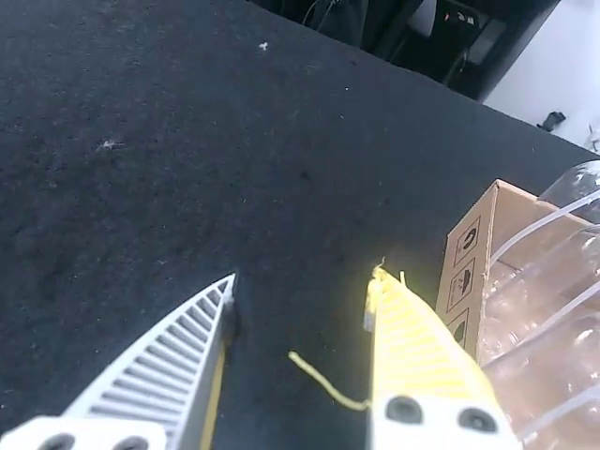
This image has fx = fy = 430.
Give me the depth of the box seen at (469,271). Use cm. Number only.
21.1
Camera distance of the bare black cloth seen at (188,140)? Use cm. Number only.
26.4
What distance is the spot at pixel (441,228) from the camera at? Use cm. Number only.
27.7
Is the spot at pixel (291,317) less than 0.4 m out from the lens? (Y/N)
Y
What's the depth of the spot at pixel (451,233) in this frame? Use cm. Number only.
26.9
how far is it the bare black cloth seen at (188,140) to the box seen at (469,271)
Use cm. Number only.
17.6
